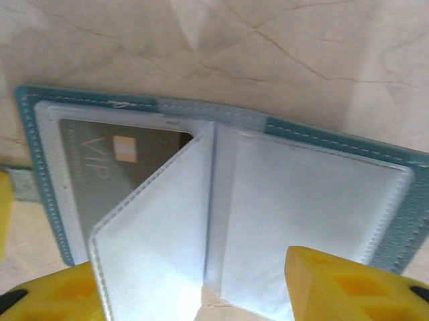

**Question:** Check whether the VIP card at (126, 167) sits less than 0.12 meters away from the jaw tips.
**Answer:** yes

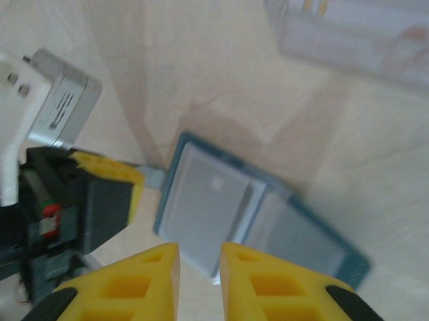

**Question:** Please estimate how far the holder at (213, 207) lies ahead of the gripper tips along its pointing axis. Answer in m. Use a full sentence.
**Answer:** Moving straight along its axis, the tool tip reaches the level of the holder at (213, 207) after 0.105 meters.

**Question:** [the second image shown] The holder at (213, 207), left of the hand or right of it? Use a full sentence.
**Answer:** With the gripper as reference, the holder at (213, 207) sits to the right.

